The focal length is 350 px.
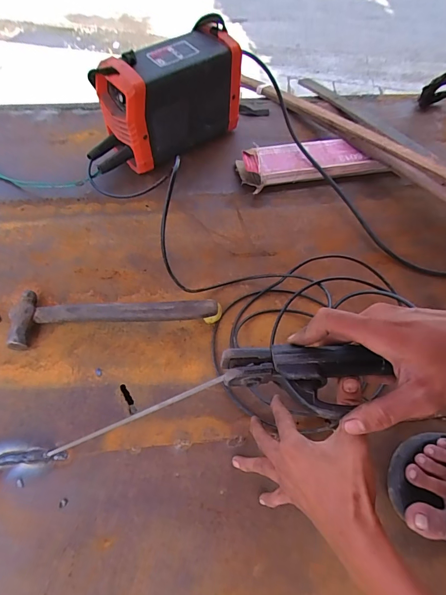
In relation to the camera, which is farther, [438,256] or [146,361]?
[438,256]

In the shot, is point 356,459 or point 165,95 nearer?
point 356,459

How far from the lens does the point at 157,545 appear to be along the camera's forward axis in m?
0.38

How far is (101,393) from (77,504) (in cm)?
12.6

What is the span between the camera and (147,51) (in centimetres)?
58.2

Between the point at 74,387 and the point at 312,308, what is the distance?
1.173 ft

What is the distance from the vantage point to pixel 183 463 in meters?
0.42

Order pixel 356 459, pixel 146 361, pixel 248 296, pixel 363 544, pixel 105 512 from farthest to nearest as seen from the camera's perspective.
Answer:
pixel 248 296
pixel 146 361
pixel 105 512
pixel 356 459
pixel 363 544

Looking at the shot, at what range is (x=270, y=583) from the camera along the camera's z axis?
37.4 cm

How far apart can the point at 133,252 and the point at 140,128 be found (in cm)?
20.6

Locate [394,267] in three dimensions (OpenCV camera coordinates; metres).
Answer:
(0.282, -0.049, 0.581)

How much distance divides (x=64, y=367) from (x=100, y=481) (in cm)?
15.5

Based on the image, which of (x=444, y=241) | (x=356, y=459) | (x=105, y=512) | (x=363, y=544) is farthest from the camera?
(x=444, y=241)

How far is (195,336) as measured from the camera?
0.52m

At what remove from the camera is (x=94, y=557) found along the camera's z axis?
0.38 m

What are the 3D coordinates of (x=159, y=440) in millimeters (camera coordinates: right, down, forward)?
(-79, 176, 433)

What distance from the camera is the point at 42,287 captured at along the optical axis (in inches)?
21.30

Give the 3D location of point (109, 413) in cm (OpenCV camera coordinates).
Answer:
(-14.4, 14.7, 44.7)

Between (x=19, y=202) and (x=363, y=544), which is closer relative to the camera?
(x=363, y=544)

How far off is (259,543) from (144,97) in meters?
0.62

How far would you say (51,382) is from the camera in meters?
0.47

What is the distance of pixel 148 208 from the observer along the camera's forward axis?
0.63m

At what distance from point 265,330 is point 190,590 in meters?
0.31
